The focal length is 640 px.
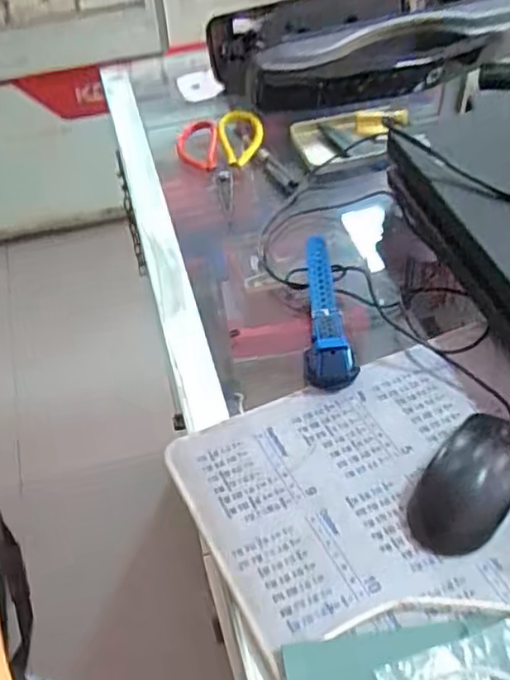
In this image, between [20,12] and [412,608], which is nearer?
[412,608]

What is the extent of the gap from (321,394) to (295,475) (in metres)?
0.078

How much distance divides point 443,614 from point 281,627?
3.83 inches

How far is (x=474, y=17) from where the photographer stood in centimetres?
81.9

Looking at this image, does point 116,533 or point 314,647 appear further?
point 116,533

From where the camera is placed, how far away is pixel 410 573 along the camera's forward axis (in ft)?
1.251

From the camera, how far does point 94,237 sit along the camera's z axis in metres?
2.214

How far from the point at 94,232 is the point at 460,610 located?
2.020 meters

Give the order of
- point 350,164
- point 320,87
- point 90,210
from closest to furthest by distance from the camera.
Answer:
point 350,164, point 320,87, point 90,210

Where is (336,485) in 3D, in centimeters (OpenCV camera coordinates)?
(5.7, 10.4, 43.3)

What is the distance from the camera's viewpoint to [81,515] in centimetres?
163.3

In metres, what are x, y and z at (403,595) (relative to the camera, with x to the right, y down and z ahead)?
(0.092, 0.158, 0.370)

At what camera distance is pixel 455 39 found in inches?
31.99

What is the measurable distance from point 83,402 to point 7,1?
3.431 ft

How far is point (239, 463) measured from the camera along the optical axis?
17.69 inches

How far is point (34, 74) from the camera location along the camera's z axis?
5.982ft

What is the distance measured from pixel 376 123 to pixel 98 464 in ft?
4.033

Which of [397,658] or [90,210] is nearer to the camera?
[397,658]

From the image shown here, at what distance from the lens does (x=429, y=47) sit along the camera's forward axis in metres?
0.807

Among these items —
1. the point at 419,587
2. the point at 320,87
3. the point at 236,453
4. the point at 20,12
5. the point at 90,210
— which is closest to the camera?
the point at 419,587

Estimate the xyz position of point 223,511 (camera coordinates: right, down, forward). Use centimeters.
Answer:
(-2.2, 12.0, 42.0)

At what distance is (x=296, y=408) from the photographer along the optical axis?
48.5 cm

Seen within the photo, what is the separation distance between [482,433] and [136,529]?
53.89 inches
